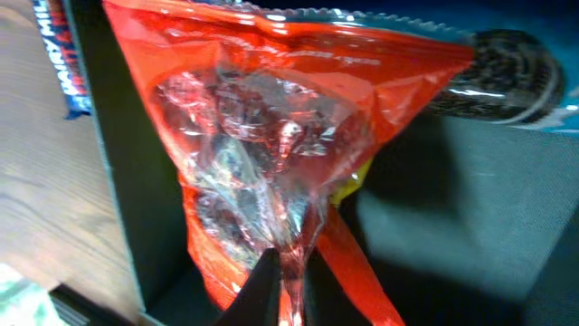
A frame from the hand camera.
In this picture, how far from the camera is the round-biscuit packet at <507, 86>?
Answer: 8.6 centimeters
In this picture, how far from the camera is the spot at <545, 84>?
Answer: 8.2 centimeters
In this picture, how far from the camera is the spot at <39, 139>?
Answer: 31.8 centimeters
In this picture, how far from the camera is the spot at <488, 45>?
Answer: 8.4 centimeters
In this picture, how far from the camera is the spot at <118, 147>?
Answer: 13.9 centimeters
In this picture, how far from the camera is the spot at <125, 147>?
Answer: 14.3 centimeters
